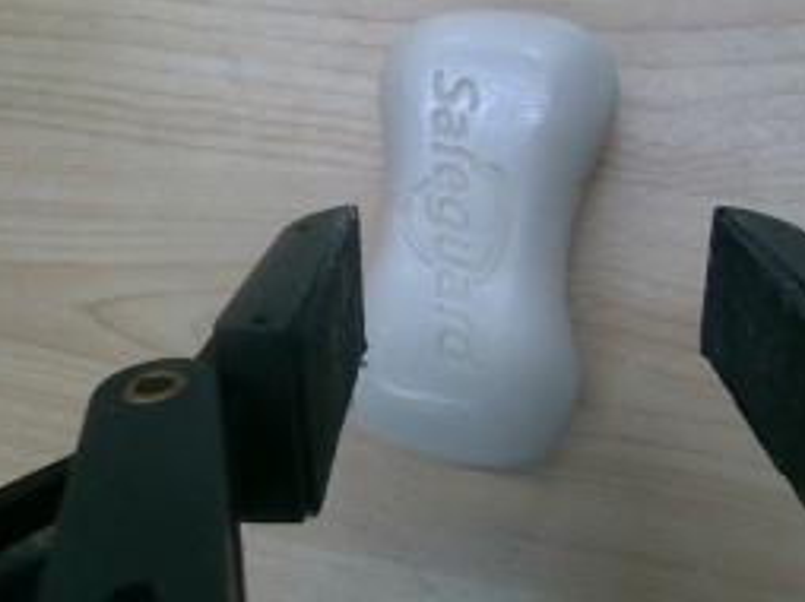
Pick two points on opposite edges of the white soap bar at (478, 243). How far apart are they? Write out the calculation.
True span ≈ 9.1 cm
Edge pixels: (450, 459), (508, 13)
Span in pixels = √((508 − 450)² + (459 − 13)²) = 450 px
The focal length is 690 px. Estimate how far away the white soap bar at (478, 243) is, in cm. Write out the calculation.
Distance = focal length × true span / span in pixels = 690 × 9.1 / 450 = 14.0 cm
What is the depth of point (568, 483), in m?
0.15
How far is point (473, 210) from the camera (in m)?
0.13
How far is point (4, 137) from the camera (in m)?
0.20
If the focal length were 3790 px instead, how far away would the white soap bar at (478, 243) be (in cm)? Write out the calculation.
Distance = focal length × true span / span in pixels = 3790 × 9.1 / 450 = 76.6 cm
